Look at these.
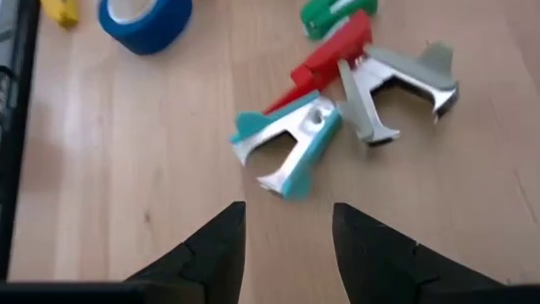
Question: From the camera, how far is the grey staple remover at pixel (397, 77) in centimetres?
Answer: 14.7 centimetres

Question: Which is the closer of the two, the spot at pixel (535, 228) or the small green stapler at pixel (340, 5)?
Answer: the spot at pixel (535, 228)

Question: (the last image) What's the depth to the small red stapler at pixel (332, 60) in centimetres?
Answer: 16.2 centimetres

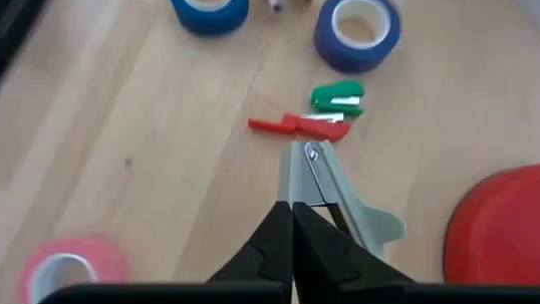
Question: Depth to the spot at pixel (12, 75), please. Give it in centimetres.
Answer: 25.0 centimetres

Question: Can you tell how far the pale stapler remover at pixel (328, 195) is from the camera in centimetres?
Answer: 12.5 centimetres

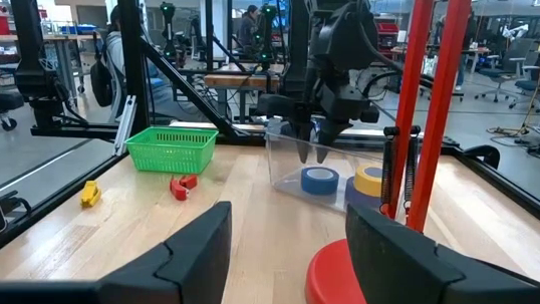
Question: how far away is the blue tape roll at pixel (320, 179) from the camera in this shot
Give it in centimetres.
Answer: 48.8 centimetres

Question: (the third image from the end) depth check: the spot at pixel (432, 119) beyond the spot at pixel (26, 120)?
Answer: no

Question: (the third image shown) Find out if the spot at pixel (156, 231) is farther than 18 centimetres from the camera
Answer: yes

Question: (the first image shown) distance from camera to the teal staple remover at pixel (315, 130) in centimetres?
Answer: 15.2 centimetres

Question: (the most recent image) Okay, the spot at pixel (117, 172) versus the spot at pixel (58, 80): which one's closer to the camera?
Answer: the spot at pixel (117, 172)

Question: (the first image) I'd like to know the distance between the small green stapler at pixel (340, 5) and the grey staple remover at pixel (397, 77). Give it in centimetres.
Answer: 5.2 centimetres

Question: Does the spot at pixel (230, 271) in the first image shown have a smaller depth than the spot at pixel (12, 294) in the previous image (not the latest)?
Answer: yes

